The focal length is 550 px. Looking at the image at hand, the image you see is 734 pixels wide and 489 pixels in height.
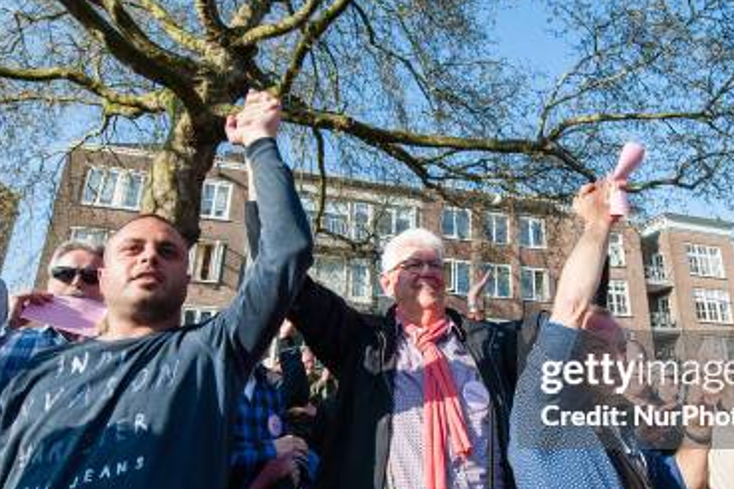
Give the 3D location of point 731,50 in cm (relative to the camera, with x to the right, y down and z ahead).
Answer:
(428, -227, 616)

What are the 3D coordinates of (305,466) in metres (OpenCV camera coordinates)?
(-0.23, 0.85, 2.11)

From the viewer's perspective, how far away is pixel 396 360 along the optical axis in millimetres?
2255

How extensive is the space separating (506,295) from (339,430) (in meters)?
31.5

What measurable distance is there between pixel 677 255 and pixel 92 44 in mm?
40876

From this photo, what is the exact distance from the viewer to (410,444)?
2038 millimetres

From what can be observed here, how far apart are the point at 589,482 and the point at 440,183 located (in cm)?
688

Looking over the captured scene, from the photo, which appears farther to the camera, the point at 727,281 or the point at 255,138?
the point at 727,281

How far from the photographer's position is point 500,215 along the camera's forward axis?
853 centimetres

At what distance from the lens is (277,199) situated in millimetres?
1766

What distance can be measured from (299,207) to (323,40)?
7541 mm

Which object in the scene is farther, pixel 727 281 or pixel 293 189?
pixel 727 281

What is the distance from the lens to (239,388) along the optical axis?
1739mm

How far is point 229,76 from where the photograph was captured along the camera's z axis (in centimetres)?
585

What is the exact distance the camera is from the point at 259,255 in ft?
5.84

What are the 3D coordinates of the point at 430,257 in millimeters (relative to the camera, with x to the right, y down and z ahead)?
(298, 61, 2488)

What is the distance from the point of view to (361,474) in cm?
201

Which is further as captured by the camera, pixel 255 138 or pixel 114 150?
pixel 114 150

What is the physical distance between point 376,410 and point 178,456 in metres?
0.82

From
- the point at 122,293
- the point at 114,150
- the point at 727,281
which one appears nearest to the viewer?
the point at 122,293

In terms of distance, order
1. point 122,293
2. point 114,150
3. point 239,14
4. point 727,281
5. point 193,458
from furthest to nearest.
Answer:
point 727,281
point 114,150
point 239,14
point 122,293
point 193,458

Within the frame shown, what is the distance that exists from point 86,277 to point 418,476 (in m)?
2.09

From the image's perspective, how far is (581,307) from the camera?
5.44 ft
